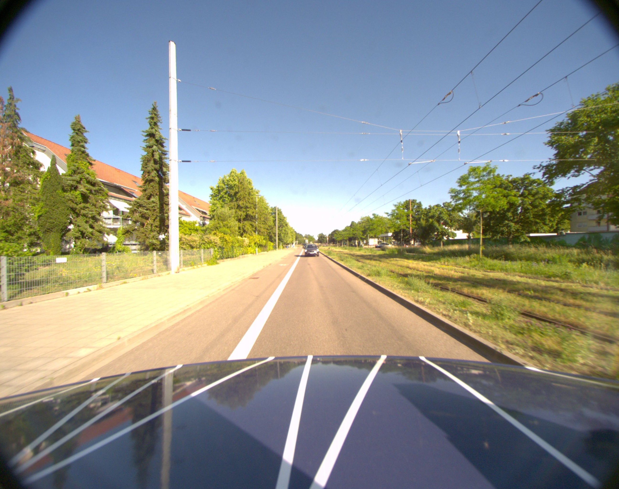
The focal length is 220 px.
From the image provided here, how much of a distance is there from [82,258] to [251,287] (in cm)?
1538

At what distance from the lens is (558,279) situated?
8.23 m

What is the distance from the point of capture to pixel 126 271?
341 inches

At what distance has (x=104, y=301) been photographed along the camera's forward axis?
20.9 ft

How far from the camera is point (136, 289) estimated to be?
7.97m

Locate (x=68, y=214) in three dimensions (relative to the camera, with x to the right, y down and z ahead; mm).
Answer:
(-16058, -2130, 14400)

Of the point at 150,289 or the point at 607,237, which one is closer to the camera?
the point at 150,289

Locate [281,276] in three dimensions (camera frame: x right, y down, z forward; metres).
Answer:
(-1.61, 1.62, 12.06)

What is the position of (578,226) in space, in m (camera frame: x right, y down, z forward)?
(67.56, -5.05, 54.90)

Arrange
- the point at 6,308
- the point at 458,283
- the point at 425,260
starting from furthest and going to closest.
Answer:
1. the point at 425,260
2. the point at 458,283
3. the point at 6,308

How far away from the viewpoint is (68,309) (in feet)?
18.2

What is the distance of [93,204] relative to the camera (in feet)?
52.1

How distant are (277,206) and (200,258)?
37246 millimetres

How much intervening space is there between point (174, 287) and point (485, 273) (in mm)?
14156

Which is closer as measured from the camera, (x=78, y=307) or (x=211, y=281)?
(x=78, y=307)

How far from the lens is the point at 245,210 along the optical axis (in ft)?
97.6

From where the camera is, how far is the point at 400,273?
35.7 feet

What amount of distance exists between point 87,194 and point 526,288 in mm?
24933

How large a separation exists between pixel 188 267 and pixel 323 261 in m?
11.3

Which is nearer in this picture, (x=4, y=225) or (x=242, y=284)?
(x=242, y=284)

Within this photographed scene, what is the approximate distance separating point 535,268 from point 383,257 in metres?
14.1

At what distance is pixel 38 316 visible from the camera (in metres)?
5.01

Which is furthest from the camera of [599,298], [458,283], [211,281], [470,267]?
[470,267]
